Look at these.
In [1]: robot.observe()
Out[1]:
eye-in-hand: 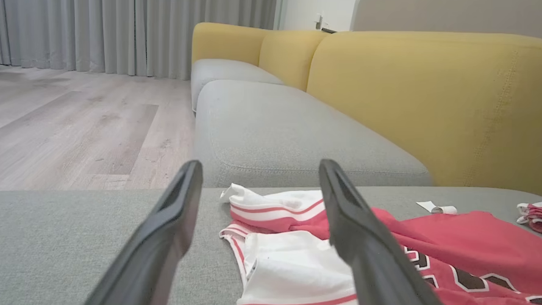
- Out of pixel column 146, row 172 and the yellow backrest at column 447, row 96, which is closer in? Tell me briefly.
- The yellow backrest at column 447, row 96 is closer to the camera.
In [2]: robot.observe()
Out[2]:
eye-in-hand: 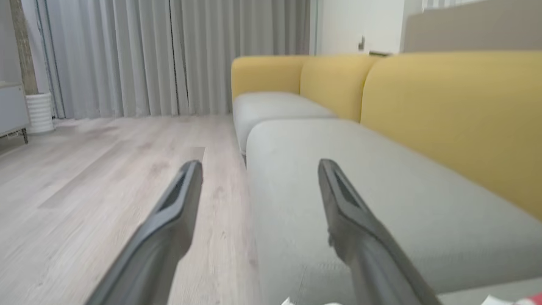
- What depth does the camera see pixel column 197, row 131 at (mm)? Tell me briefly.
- Roughly 2726mm from the viewpoint.
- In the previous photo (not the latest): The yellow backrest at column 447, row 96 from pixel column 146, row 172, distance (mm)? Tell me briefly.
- I'd say 1083mm.
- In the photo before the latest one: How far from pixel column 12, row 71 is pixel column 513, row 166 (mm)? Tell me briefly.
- Just about 3845mm.
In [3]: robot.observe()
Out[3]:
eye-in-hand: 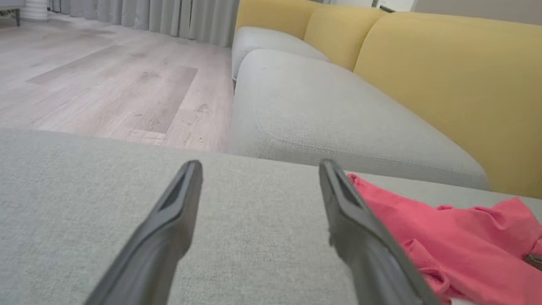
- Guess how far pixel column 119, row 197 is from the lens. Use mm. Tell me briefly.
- About 256mm.
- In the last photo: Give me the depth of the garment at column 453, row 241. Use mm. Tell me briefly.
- Around 245mm.
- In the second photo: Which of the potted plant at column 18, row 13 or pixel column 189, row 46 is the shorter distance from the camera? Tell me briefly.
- Pretty sure it's the potted plant at column 18, row 13.
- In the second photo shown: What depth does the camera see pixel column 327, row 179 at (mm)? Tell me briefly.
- I'd estimate 98mm.
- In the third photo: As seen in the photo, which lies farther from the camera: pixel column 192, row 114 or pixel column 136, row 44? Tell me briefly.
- Pixel column 136, row 44, by depth.
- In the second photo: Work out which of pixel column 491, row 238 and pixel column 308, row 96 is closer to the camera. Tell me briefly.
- The nearer one is pixel column 491, row 238.
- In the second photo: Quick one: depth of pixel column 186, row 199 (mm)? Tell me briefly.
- The camera is 86mm from pixel column 186, row 199.
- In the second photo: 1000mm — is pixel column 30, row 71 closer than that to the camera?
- no
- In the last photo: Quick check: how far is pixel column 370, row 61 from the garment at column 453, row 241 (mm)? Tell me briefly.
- approx 1338mm
